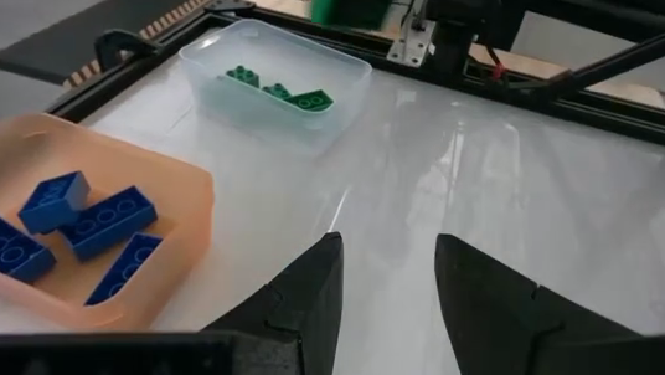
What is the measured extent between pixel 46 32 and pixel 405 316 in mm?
2644

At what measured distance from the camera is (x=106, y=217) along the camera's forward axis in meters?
0.331

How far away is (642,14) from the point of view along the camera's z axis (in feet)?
2.378

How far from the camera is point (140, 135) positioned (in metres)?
0.436

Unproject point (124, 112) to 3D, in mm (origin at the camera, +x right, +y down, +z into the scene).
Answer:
(-233, -85, 461)

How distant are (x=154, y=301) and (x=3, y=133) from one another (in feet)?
0.628

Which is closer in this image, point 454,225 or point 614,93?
point 454,225

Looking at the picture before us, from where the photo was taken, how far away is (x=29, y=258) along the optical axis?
0.295m

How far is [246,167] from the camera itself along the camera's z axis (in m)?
0.417

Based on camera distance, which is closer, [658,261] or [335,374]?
[335,374]

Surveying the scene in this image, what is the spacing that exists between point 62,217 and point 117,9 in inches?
104.75

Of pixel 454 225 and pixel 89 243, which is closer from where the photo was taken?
pixel 89 243

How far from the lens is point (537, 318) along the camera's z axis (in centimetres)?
6.1

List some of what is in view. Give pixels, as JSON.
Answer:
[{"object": "clear tray", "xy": [276, 83]}]

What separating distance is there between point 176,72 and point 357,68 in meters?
0.238

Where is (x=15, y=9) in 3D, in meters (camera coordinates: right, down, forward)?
(-1.814, -1.021, 2.365)

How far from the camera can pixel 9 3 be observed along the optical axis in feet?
7.920

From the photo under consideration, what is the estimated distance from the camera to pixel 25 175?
14.16 inches
